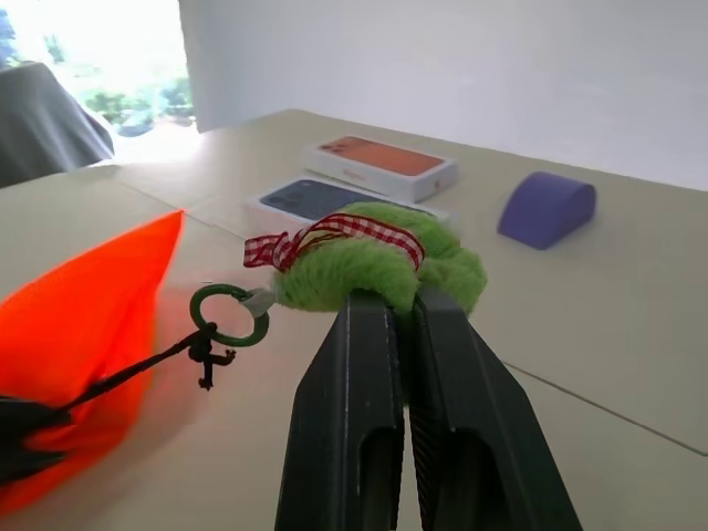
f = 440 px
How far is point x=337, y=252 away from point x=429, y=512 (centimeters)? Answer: Straight line: 5.2 cm.
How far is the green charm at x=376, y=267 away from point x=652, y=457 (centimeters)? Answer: Straight line: 21.8 cm.
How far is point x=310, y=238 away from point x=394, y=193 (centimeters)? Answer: Straight line: 38.7 cm.
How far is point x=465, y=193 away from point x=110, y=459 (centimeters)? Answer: Straight line: 41.9 cm.
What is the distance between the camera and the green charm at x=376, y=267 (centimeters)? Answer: Looks like 8.6 cm.
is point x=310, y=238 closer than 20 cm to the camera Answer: Yes
